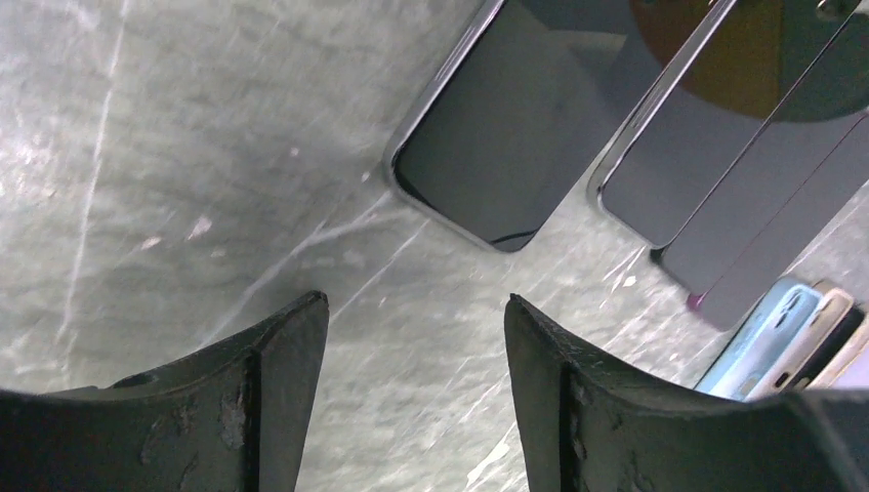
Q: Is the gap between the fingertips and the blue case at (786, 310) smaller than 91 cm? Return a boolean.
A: True
